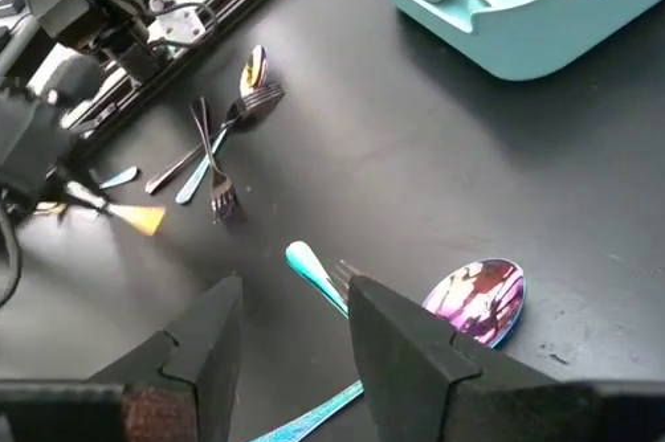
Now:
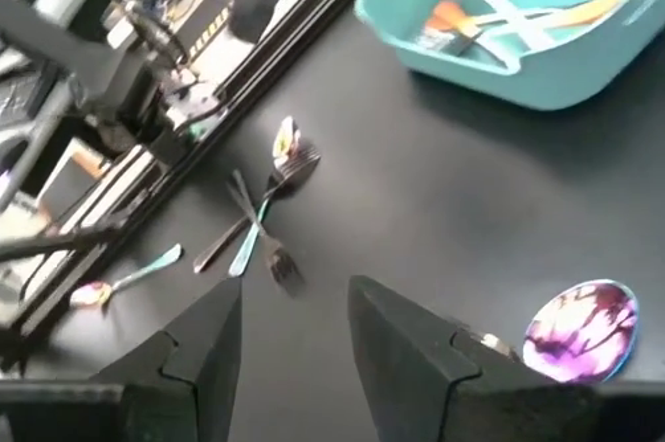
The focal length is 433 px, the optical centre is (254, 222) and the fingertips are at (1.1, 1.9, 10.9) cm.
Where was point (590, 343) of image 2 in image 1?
[470, 321]
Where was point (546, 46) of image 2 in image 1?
[504, 6]
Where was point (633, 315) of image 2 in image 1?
[517, 298]
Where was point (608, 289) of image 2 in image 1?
[492, 272]
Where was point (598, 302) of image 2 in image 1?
[477, 284]
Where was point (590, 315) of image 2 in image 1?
[469, 296]
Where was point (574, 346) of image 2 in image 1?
[456, 322]
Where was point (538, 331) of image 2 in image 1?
[429, 304]
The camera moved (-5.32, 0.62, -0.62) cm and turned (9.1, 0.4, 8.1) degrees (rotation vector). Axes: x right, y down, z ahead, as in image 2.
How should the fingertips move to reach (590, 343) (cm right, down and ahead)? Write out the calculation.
In image 1: (470, 321)
Lens distortion: small
With the camera's turn undone = (470, 321) rotated by (-9.1, -0.4, -8.1) degrees = (493, 363)
Disparity in x = 493 - 590 = -97 px
Pixels from centre = 493 - 254 = 239 px
Depth = (focal length * move right - pixels from centre * move ahead) / disparity = (433 * (-5.32) - 239 * (-0.62)) / (-97) = (-2303.56 - (-148.18)) / (-97) = -2155.38 / (-97) = 22.2 cm
Right of the camera ≈ 17.5 cm
Down from the camera ≈ 6.3 cm
From the fingertips = (right, down, depth) - fingertips = (17.5, 6.3, 22.2) - (1.1, 1.9, 10.9) = (16.4, 4.4, 11.3) cm
Between the fingers? no
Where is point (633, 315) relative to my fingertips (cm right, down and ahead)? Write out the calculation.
In image 1: (517, 298)
Lens distortion: small
With the camera's turn undone = (517, 298) rotated by (-9.1, -0.4, -8.1) degrees = (535, 331)
Disparity in x = 535 - 633 = -98 px
Pixels from centre = 535 - 254 = 281 px
Depth = (focal length * move right - pixels from centre * move ahead) / disparity = (433 * (-5.32) - 281 * (-0.62)) / (-98) = (-2303.56 - (-174.22)) / (-98) = -2129.34 / (-98) = 21.7 cm
Right of the camera ≈ 19.3 cm
Down from the camera ≈ 4.7 cm
From the fingertips = (right, down, depth) - fingertips = (19.3, 4.7, 21.7) - (1.1, 1.9, 10.9) = (18.2, 2.8, 10.8) cm
Between the fingers? no
